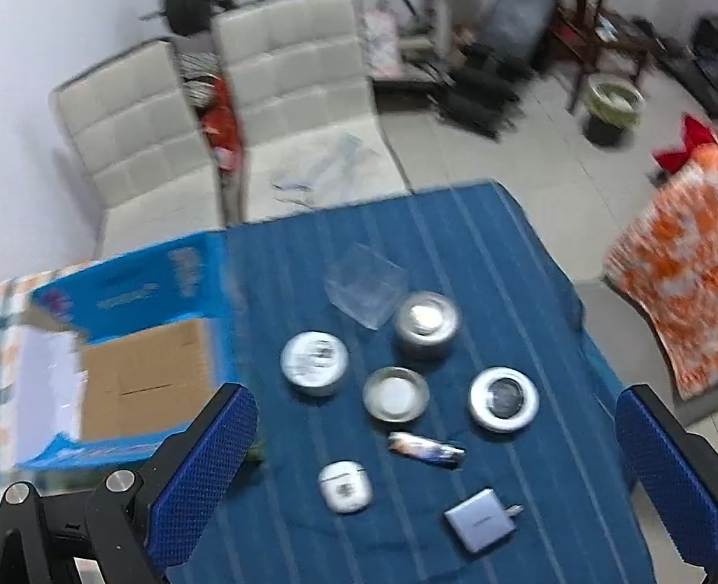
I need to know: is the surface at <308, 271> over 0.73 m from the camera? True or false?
false

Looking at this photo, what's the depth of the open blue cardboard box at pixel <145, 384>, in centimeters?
52.4 cm

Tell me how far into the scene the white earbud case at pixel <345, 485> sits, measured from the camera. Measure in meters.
0.423 m

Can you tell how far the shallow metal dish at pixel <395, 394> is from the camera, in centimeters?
46.4 cm

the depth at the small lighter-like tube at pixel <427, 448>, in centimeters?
43.7 cm

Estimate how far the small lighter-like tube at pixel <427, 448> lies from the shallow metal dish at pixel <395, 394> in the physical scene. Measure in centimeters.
6.9 cm

